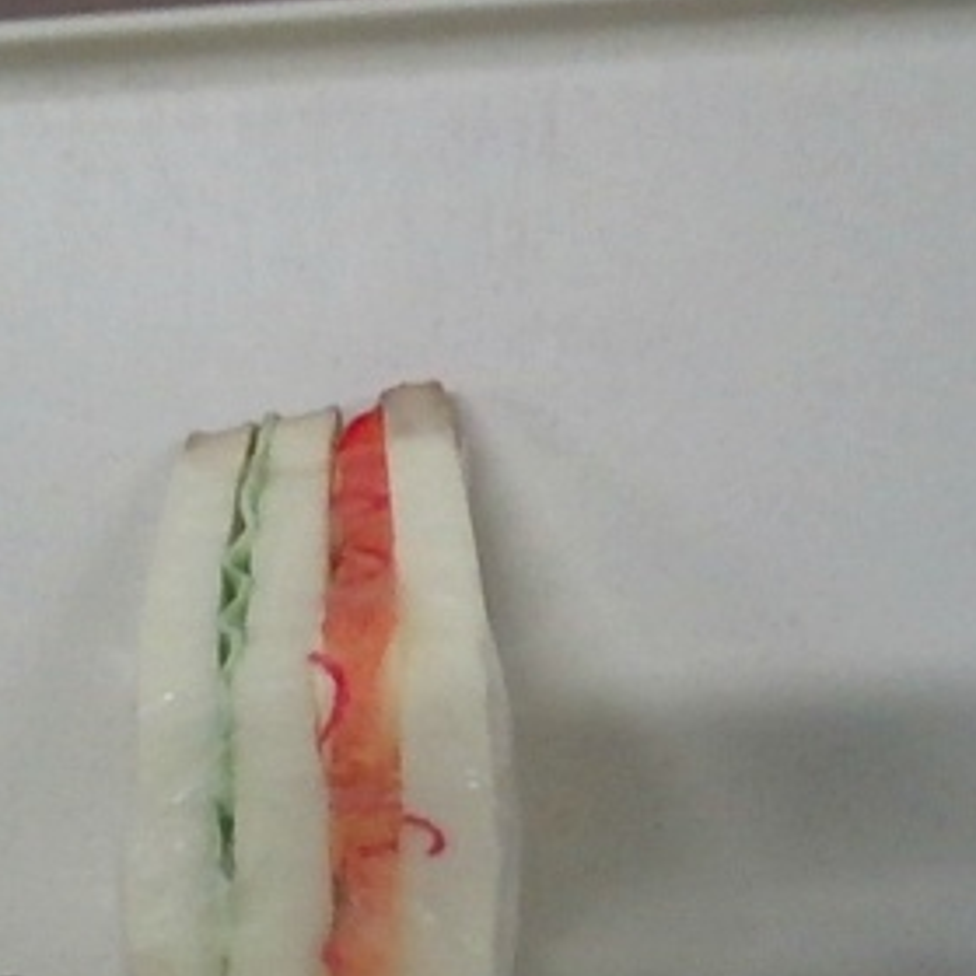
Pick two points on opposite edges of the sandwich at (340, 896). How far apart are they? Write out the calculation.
Physical size ≈ 4.9 cm
Opposite edges: (126, 887), (517, 905)
Size in pixels = sqrt((517 - 126)^2 + (905 - 887)^2) = 391 px
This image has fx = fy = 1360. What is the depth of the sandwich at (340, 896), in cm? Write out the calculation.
Distance from the camera = focal length * physical size / size in pixels = 1360 * 4.9 / 391 = 17.0 cm
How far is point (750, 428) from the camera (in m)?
0.231
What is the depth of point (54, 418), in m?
0.235
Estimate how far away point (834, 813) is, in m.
0.235
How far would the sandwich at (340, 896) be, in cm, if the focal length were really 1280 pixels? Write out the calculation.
Distance from the camera = focal length * physical size / size in pixels = 1280 * 4.9 / 391 = 16.0 cm
